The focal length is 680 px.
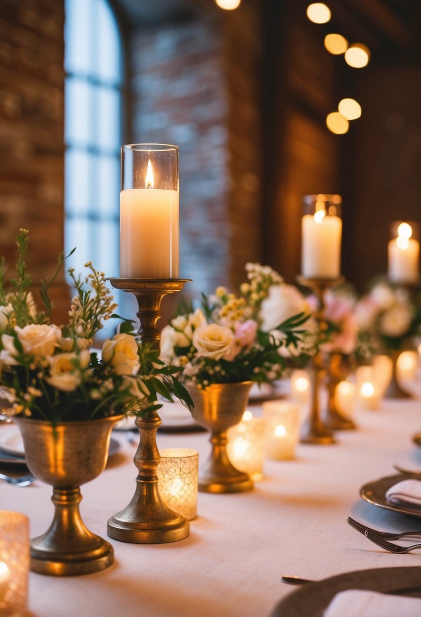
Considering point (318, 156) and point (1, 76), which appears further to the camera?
point (318, 156)

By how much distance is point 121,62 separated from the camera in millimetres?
4082

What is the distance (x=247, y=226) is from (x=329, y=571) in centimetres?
346

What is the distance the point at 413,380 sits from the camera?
2.77 metres

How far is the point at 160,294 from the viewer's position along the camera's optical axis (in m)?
0.97

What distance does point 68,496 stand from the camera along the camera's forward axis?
816 millimetres

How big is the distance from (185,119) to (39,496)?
10.6ft

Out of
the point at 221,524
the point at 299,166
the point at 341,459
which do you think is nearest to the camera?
the point at 221,524

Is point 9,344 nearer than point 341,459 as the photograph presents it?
Yes

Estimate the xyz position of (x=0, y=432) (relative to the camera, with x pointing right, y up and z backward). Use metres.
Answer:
(-0.47, -0.28, -1.53)

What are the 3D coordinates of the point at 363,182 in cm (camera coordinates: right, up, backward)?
(118, 97, -525)

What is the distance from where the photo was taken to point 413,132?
197 inches

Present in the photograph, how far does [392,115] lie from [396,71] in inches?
12.4

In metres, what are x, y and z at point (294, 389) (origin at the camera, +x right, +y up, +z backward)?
(0.26, -0.25, -2.13)

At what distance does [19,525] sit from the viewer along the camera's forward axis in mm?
687

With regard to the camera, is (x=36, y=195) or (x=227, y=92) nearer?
(x=36, y=195)

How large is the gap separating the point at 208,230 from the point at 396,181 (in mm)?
1816

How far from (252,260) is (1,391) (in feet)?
11.5

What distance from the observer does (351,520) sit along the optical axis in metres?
1.01

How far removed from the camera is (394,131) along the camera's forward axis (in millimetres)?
5074

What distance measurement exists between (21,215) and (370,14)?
2877mm

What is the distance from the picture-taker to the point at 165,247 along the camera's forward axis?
3.19 feet

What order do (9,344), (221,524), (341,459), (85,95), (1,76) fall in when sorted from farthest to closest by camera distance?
1. (85,95)
2. (1,76)
3. (341,459)
4. (221,524)
5. (9,344)
